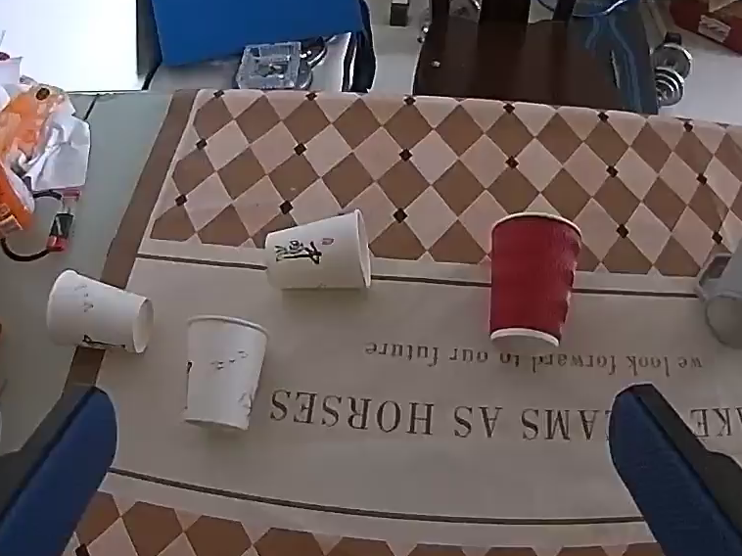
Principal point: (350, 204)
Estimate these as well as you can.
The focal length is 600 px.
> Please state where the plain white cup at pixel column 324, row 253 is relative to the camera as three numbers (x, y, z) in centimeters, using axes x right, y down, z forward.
[-3.0, 3.6, 53.7]
